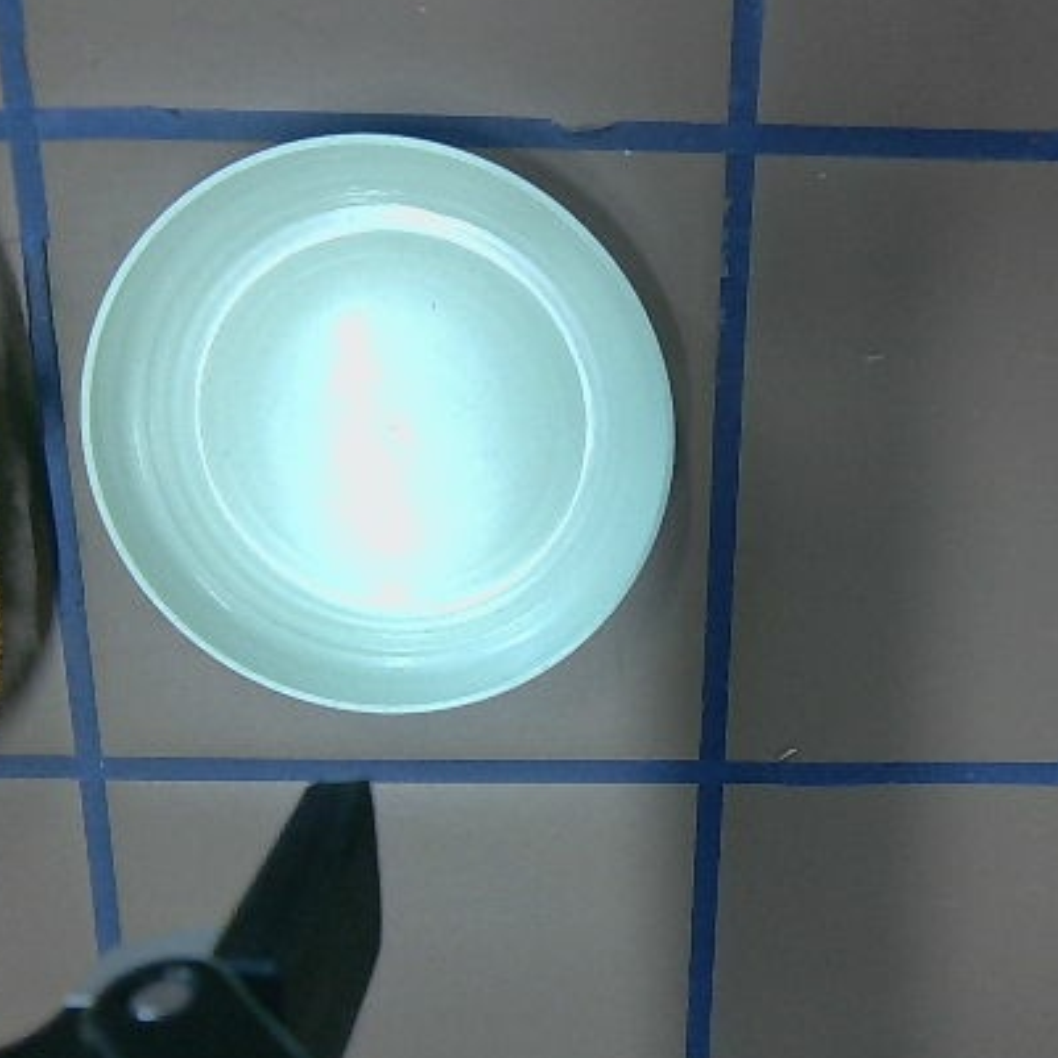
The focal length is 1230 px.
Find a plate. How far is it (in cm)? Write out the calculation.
Position in the image: (375, 399)
Edges: (83, 423), (671, 423)
Span in pixels = 671 - 83 = 588 px
Physical span ≈ 19.5 cm
Depth = focal length * physical span / span in pixels = 1230 * 19.5 / 588 = 40.8 cm
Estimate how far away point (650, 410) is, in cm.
42.0
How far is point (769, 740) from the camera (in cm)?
47.5
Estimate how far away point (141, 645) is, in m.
0.456
